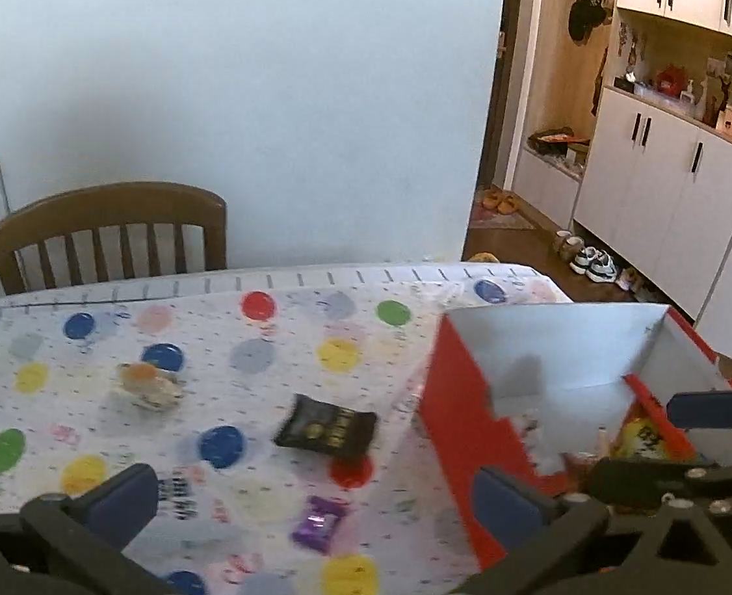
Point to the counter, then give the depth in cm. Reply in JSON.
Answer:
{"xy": [263, 317], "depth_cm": 52.9}

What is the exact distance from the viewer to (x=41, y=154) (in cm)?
95.1

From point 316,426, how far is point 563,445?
0.761ft

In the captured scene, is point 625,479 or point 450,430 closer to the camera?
point 625,479

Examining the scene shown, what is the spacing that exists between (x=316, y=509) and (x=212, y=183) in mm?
996

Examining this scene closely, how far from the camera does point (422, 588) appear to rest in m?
0.29

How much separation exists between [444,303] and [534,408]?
0.610ft

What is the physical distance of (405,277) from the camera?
63.5 centimetres

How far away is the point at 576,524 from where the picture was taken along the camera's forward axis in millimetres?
79

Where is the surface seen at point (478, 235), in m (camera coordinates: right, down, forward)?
(0.632, -0.356, 2.656)

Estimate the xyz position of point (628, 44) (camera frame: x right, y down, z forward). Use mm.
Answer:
(1415, -1379, 2050)

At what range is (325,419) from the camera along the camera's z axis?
0.38 metres

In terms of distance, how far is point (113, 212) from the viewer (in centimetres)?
77.0

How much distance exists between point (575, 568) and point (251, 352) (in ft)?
1.43

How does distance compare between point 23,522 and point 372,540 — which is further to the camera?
point 372,540

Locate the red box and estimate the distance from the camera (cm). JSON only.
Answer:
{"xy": [465, 434], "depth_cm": 34.1}

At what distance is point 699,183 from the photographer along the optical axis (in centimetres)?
170.8

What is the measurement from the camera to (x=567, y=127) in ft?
9.43
